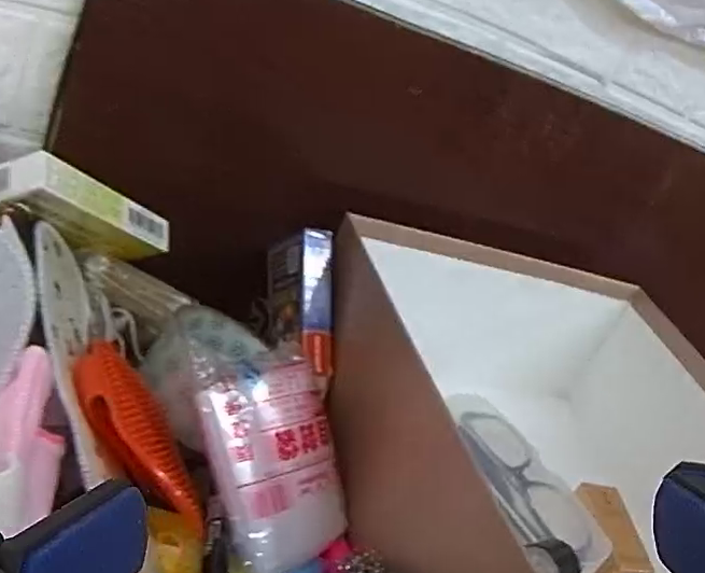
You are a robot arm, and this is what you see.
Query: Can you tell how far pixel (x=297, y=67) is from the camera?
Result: 18.7 in
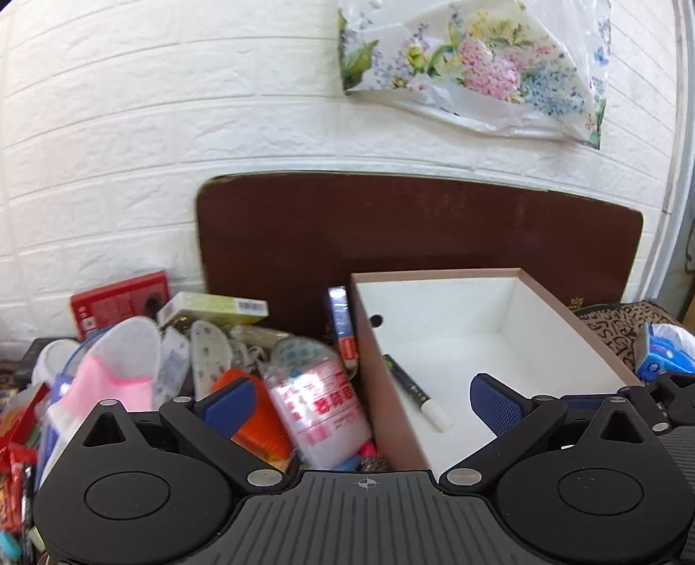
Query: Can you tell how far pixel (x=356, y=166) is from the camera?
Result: 16.3 in
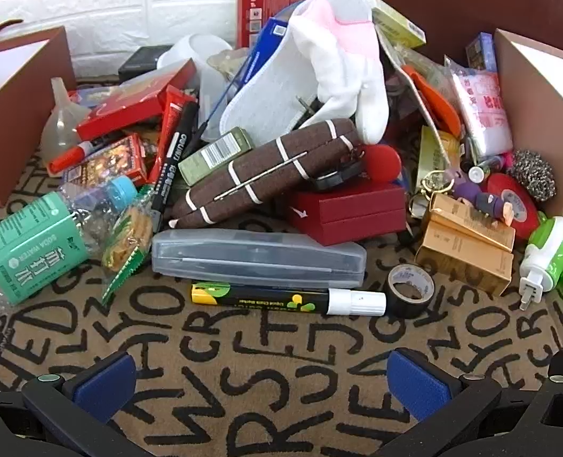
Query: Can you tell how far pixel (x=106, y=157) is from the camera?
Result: 14.2 in
